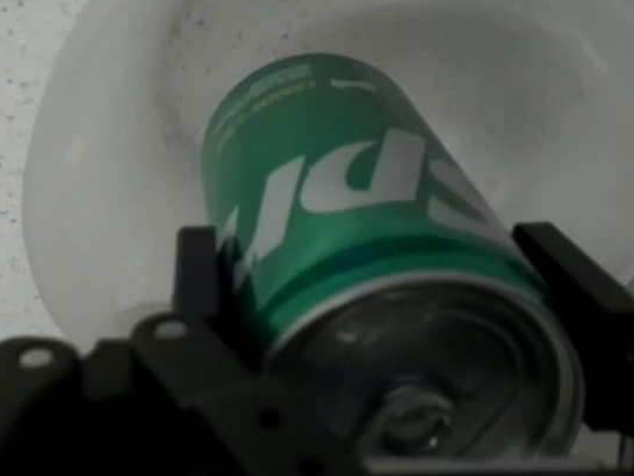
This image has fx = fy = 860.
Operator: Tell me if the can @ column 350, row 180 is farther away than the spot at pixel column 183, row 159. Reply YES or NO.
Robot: NO.
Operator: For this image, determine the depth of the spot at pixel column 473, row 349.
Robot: Roughly 142 millimetres from the viewpoint.
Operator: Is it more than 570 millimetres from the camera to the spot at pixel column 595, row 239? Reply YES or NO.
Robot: NO.
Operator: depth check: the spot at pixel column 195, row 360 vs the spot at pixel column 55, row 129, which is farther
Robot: The spot at pixel column 55, row 129 is further away.
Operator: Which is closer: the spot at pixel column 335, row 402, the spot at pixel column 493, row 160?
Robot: Looks like the spot at pixel column 335, row 402.
